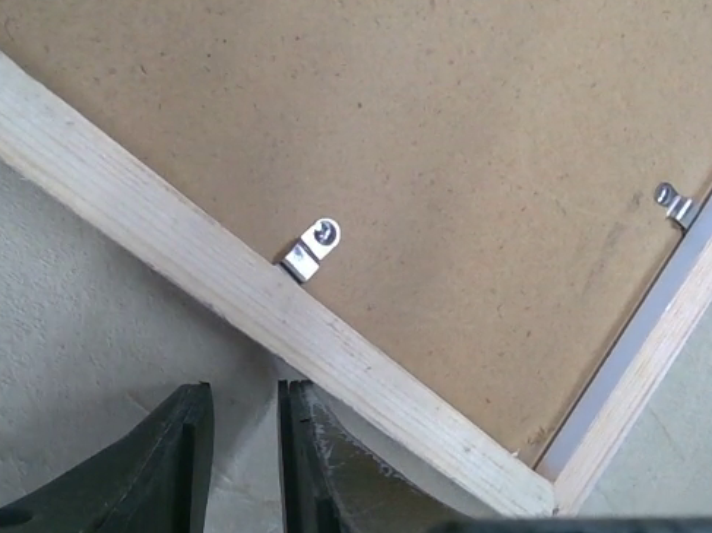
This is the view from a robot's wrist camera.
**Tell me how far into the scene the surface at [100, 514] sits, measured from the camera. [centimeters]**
6.9 cm

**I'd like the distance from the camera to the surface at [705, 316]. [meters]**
0.230 m

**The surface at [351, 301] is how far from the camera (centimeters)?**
15.8 cm

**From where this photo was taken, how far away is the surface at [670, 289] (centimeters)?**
20.5 cm

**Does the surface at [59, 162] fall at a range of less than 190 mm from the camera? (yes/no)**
yes

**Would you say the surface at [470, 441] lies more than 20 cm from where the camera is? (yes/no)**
no

